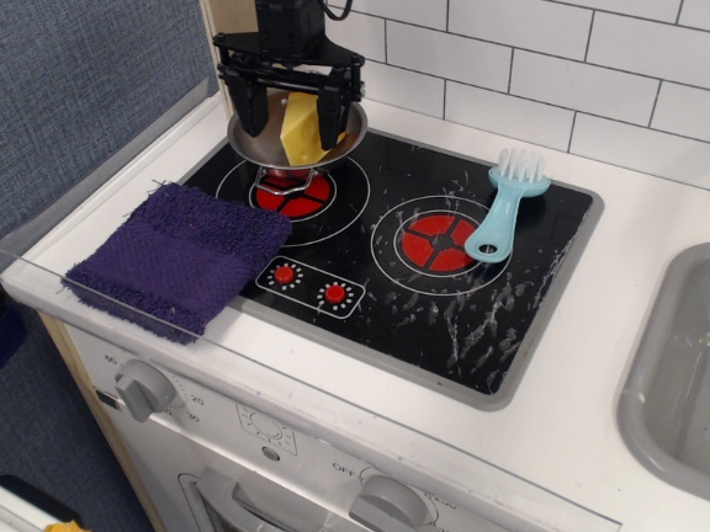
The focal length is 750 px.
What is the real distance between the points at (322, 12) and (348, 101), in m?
0.060
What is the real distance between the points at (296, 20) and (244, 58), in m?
0.058
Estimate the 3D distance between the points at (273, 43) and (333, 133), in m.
0.070
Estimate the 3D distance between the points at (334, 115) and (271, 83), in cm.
4.9
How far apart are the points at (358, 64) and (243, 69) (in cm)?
8.1
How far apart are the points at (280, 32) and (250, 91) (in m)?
0.055
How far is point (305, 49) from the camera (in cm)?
47.6
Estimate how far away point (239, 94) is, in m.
0.503
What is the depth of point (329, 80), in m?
0.483
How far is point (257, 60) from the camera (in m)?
0.509
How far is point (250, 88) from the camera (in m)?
0.504
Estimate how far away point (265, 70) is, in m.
0.500
